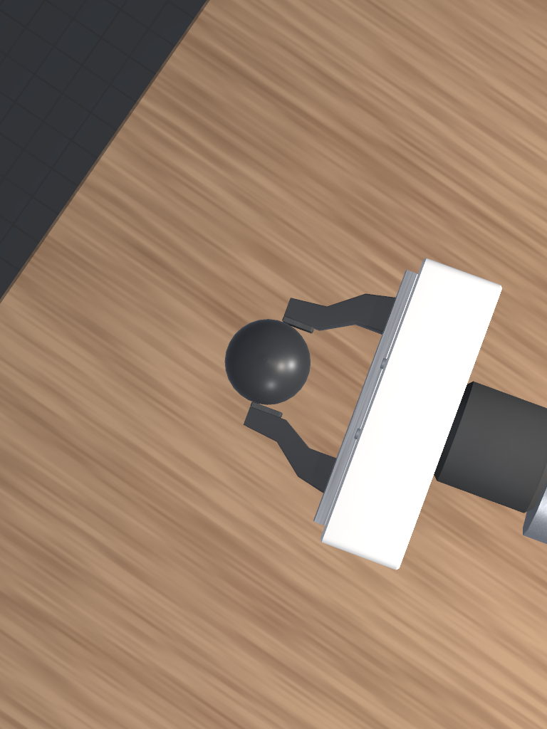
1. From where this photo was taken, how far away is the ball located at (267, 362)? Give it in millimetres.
888
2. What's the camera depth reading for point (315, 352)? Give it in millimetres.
1200
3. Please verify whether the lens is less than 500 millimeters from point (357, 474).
no
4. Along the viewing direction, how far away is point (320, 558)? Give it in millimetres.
1195
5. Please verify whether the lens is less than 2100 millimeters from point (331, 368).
yes
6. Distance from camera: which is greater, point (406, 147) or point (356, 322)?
point (406, 147)
